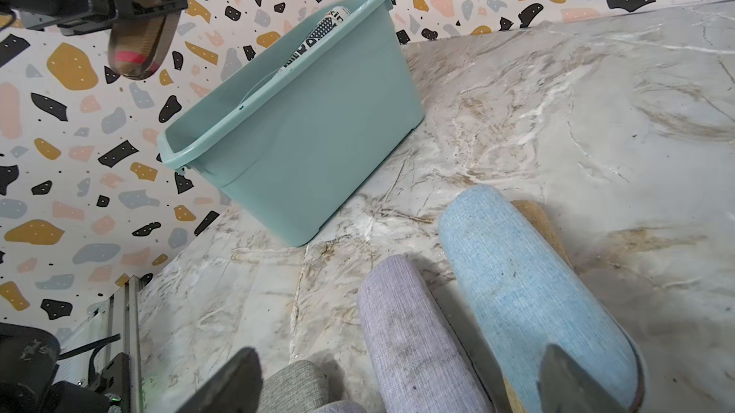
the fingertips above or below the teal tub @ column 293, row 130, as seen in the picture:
below
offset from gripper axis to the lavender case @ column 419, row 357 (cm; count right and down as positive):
(1, 11)
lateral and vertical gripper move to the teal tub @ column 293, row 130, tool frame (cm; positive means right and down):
(-12, 3)
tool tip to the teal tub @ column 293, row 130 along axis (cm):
28
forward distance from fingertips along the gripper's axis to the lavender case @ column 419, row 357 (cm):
8
